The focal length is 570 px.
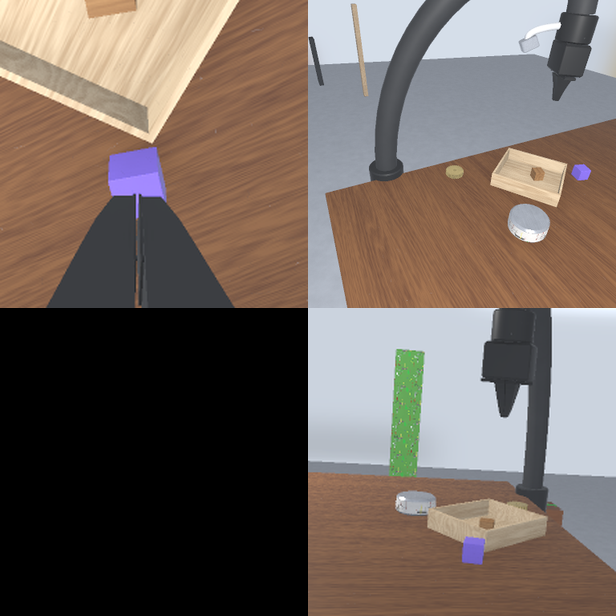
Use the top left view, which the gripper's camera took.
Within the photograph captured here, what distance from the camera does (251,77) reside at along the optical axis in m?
0.363

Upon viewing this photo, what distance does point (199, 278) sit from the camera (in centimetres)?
10.6

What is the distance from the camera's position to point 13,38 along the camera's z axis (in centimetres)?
34.1

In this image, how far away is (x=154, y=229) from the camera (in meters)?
0.121

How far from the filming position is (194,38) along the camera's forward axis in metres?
0.330
